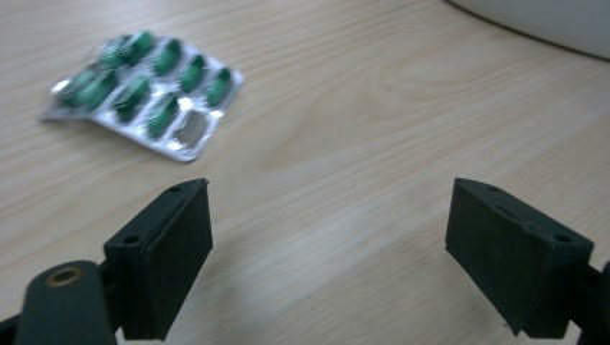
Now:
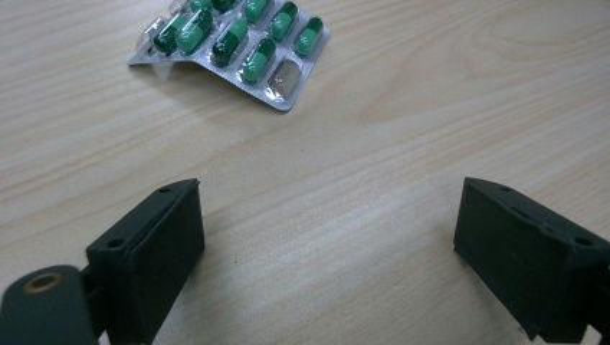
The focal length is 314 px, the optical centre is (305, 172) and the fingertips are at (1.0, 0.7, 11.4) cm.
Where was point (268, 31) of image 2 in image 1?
[177, 83]
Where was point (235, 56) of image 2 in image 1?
[137, 111]
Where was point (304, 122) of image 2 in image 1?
[208, 172]
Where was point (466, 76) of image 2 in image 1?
[369, 118]
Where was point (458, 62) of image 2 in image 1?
[362, 104]
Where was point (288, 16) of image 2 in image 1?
[196, 68]
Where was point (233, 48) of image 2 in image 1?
[135, 103]
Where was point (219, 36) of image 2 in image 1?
[121, 93]
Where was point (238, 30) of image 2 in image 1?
[139, 87]
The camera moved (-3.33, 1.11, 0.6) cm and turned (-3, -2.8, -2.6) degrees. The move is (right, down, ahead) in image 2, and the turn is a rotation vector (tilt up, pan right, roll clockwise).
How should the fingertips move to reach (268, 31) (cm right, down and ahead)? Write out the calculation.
Match in image 1: (177, 83)
Lens distortion: small
Without the rotation = (177, 83) rotated by (3, 2.8, 2.6) degrees = (197, 61)
Shift in x = 197 - 268 = -71 px
Pixels from centre = 197 - 305 = -108 px
Depth = (focal length * move right - pixels from centre * move ahead) / shift = (314 * (-3.33) - (-108) * 0.6) / (-71) = (-1045.62 - (-64.8)) / (-71) = -980.82 / (-71) = 13.8 cm
Right of the camera = (x - centre x) * depth / focal length = (268 - 305) * 13.8 / 314 = -1.6 cm
Down from the camera = (y - centre y) * depth / focal length = (31 - 172) * 13.8 / 314 = -6.2 cm
Offset = (right, down, depth) - fingertips = (-1.6, -6.2, 13.8) - (1.0, 0.7, 11.4) = (-2.6, -6.9, 2.4) cm
Would the fingertips close on that exact spot? no
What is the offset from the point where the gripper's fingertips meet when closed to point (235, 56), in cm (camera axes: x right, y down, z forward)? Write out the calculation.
Match in image 1: (137, 111)
Lens distortion: small
Without the rotation = (137, 111) rotated by (3, 2.8, 2.6) degrees = (158, 88)
Shift in x = 158 - 235 = -77 px
Pixels from centre = 158 - 305 = -147 px
Depth = (focal length * move right - pixels from centre * move ahead) / shift = (314 * (-3.33) - (-147) * 0.6) / (-77) = (-1045.62 - (-88.2)) / (-77) = -957.42 / (-77) = 12.4 cm
Right of the camera = (x - centre x) * depth / focal length = (235 - 305) * 12.4 / 314 = -2.8 cm
Down from the camera = (y - centre y) * depth / focal length = (56 - 172) * 12.4 / 314 = -4.6 cm
Offset = (right, down, depth) - fingertips = (-2.8, -4.6, 12.4) - (1.0, 0.7, 11.4) = (-3.8, -5.3, 1.0) cm
Would the fingertips close on that exact spot? no
